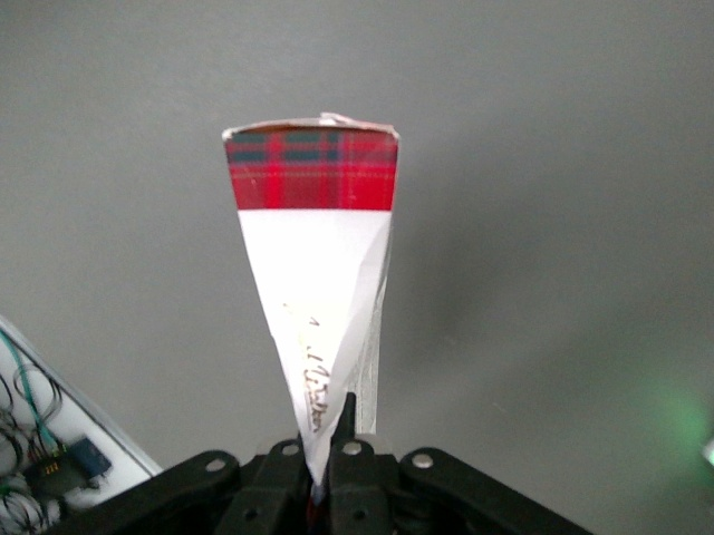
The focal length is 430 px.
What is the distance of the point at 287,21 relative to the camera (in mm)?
387

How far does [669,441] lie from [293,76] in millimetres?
625

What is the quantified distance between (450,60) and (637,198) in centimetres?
24.2

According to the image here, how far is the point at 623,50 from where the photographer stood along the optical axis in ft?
1.319

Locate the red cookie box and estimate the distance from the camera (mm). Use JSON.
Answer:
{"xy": [318, 279], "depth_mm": 121}

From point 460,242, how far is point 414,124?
0.427 feet

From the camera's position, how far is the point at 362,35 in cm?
39.3

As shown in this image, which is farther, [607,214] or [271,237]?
[607,214]

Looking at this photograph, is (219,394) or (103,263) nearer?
(103,263)

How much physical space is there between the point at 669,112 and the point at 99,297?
616 mm

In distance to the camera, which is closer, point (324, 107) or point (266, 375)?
point (324, 107)

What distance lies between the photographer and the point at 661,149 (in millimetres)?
432

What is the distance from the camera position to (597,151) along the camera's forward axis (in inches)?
16.96

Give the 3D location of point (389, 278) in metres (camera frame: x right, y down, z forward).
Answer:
(0.032, 0.005, 0.469)

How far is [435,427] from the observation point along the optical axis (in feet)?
1.751

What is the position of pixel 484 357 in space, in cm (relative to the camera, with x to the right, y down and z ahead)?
(14.5, 9.8, 50.4)

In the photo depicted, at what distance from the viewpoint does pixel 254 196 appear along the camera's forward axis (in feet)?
0.398

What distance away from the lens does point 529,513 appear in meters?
0.089
